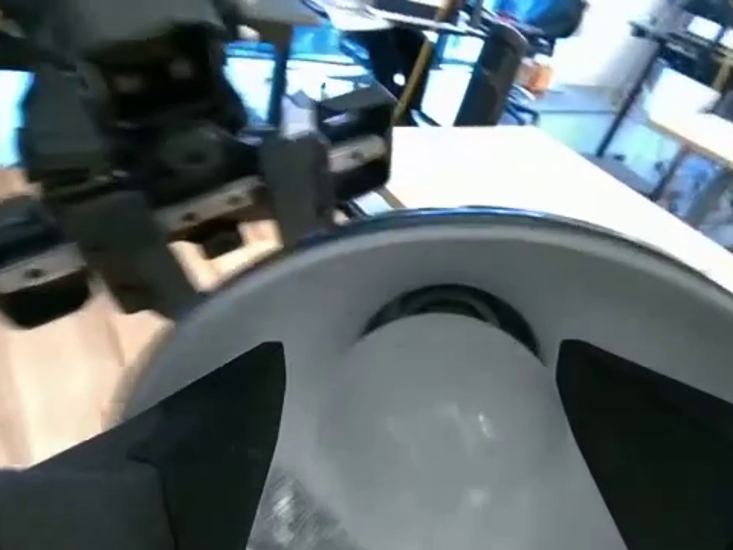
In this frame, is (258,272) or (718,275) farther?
(718,275)

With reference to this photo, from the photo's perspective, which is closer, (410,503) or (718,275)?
(410,503)

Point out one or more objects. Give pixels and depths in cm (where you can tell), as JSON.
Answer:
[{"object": "socket", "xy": [439, 306]}, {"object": "white frosted lightbulb", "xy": [439, 381], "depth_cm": 13.4}]

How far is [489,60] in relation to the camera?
4.577ft

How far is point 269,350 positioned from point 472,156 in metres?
1.109

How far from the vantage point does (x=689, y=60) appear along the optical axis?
2.622m

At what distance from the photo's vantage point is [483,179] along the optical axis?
1.045 metres

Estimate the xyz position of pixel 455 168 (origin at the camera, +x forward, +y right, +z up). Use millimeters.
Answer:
(1056, 192, 227)

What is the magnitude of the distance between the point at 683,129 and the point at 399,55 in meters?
1.449

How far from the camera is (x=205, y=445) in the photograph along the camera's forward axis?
6.9 cm

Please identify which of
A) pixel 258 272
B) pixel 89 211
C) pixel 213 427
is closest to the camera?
pixel 213 427

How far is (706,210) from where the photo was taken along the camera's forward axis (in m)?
2.341

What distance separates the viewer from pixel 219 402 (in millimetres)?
76

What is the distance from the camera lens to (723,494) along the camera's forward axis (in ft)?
0.199

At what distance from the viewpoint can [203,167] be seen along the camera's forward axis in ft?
0.641

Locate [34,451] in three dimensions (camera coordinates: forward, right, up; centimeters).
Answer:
(39.6, -26.4, -14.0)

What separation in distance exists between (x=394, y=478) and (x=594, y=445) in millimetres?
65

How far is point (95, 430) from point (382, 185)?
13.50 inches
